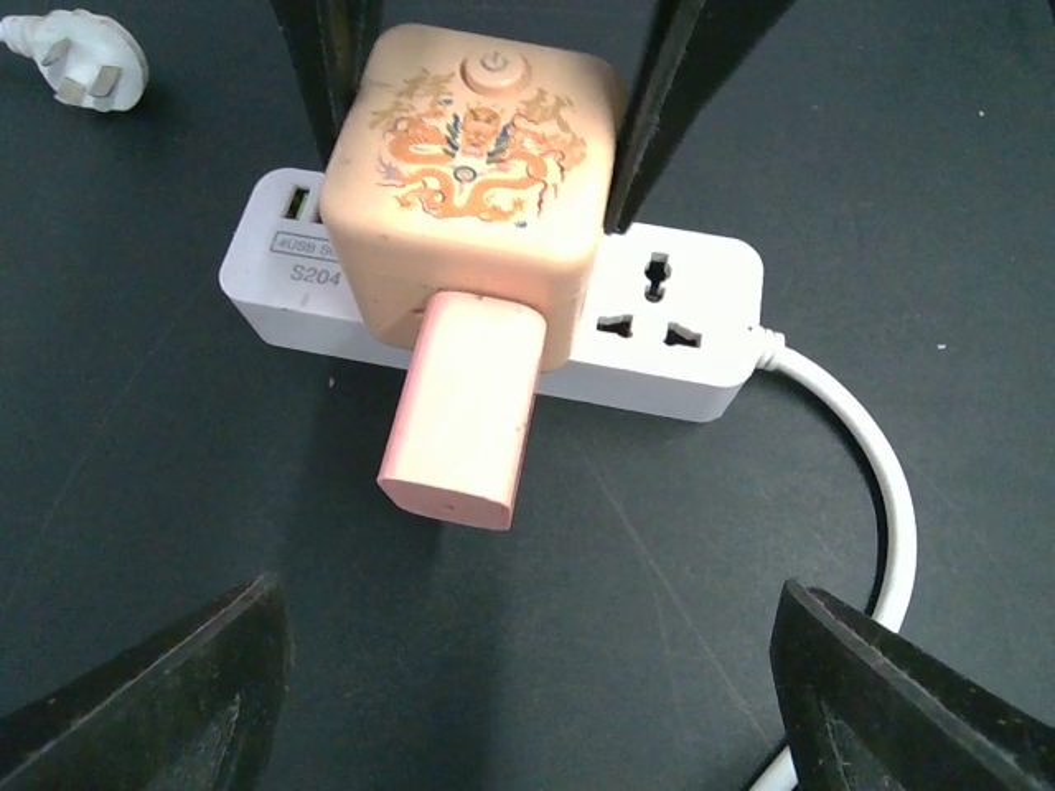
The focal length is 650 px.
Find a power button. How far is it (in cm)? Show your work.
Position in the image: (497, 73)
Opposite edges: (462, 71), (529, 71)
Size in pixels = 529 - 462 = 67 px
Real size: about 1.4 cm
Distance from the camera = focal length * real size / size in pixels = 650 * 1.4 / 67 = 13.6 cm
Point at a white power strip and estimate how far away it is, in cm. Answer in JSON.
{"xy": [665, 336], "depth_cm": 18.7}
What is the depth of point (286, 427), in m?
0.204
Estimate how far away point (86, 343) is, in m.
0.215
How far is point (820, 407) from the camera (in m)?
0.207
